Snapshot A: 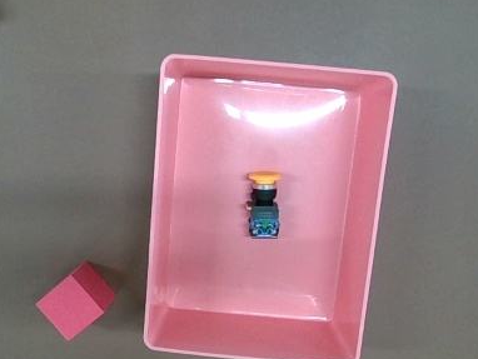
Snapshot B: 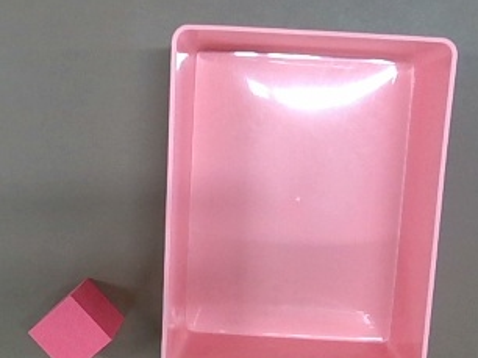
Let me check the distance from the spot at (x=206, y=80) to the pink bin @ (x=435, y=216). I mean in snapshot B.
10.1 in
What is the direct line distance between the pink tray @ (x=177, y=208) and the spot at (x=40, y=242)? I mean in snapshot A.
7.3 in
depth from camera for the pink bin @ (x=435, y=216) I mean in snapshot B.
21.1 in
